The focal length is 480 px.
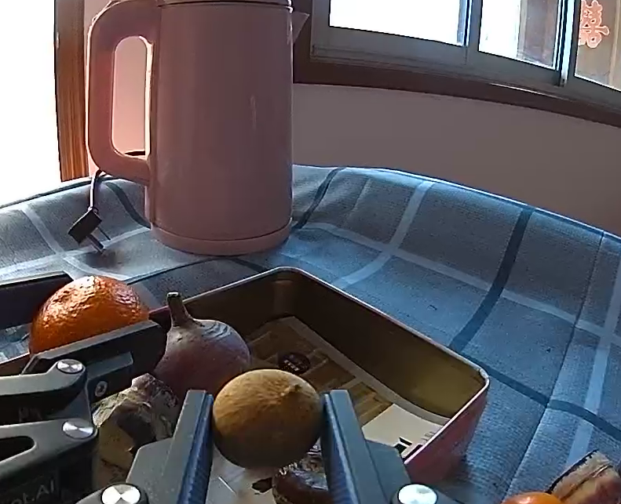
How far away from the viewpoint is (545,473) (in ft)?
0.70

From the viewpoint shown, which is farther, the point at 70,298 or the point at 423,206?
the point at 423,206

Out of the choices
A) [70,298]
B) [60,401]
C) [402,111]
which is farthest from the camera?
[402,111]

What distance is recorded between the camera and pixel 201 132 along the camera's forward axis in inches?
15.26

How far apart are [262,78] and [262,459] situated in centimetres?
34.3

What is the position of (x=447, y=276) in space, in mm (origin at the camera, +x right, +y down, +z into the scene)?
(118, 20, 404)

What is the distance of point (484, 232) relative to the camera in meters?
0.42

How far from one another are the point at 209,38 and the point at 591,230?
371 mm

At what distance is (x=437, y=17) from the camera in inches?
52.74

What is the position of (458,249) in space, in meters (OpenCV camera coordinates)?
(0.133, -0.003, 0.418)

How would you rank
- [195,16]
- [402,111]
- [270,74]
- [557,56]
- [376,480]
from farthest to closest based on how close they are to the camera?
[557,56], [402,111], [270,74], [195,16], [376,480]

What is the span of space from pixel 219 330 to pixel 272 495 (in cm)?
8.7

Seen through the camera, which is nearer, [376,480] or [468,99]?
[376,480]

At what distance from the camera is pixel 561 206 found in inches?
68.30

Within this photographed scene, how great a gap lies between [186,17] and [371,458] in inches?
14.33

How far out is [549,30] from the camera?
1.54m

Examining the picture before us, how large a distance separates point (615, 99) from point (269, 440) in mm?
2254

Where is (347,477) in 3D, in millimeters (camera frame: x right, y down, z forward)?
(8, 42, 82)

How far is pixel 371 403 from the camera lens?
0.844 ft

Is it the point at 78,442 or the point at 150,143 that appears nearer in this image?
the point at 78,442

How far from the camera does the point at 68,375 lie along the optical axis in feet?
0.36

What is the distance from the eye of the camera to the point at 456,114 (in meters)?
1.37

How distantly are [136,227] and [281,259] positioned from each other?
158mm
